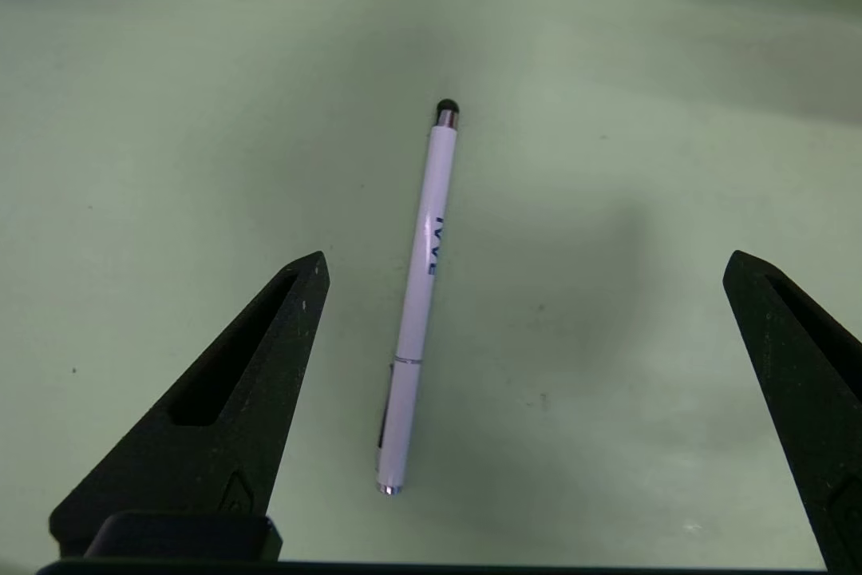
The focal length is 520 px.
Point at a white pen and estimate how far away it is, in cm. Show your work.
Position in the image: (399, 408)
Endpoints: (386, 493), (447, 99)
Size in pixels = sqrt((447 - 386)^2 + (493 - 99)^2) = 399 px
Real size ≈ 14.7 cm
Distance from the camera = focal length * real size / size in pixels = 520 * 14.7 / 399 = 19.2 cm
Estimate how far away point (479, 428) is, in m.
0.191
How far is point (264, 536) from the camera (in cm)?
6.1
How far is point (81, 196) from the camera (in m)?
0.210
